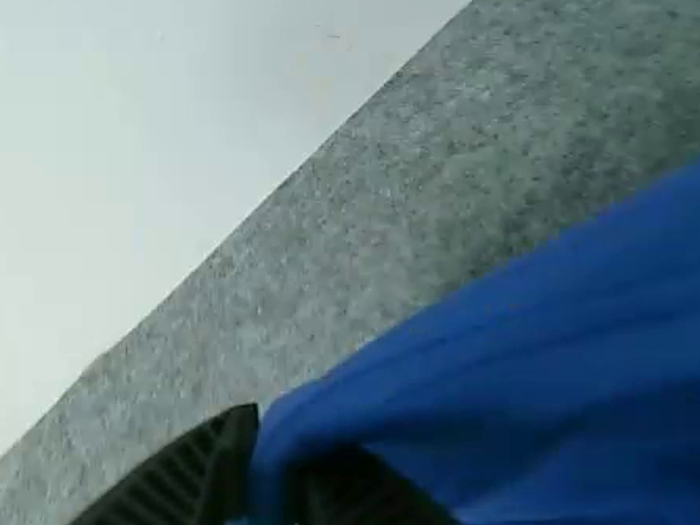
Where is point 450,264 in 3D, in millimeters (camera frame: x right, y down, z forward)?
(39, 1, 276)

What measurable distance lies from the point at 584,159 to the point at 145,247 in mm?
189

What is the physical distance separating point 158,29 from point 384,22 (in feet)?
0.316

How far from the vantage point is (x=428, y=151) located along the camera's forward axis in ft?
0.982

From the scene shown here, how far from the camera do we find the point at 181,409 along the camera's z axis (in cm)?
31.6

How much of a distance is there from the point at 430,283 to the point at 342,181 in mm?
68

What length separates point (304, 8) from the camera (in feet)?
0.931

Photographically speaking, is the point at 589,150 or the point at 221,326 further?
the point at 221,326

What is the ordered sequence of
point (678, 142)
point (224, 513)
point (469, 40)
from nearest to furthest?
point (224, 513), point (678, 142), point (469, 40)

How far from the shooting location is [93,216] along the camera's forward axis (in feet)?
0.974

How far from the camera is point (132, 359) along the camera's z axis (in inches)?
13.46

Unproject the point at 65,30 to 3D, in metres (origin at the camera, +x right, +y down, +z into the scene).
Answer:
(-0.097, -0.079, 0.243)

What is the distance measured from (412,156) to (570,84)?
0.065 m

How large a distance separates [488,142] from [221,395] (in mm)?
155

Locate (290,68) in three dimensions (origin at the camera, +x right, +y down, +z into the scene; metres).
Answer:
(-0.025, -0.080, 0.297)

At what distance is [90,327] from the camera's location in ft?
1.107

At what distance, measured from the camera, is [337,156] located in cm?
32.3

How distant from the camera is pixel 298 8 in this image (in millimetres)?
282

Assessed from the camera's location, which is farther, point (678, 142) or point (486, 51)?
point (486, 51)

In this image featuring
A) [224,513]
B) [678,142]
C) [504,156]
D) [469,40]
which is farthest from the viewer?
[469,40]

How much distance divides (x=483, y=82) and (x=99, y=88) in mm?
151

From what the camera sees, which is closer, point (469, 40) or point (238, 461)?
point (238, 461)

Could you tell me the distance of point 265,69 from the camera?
0.292 meters
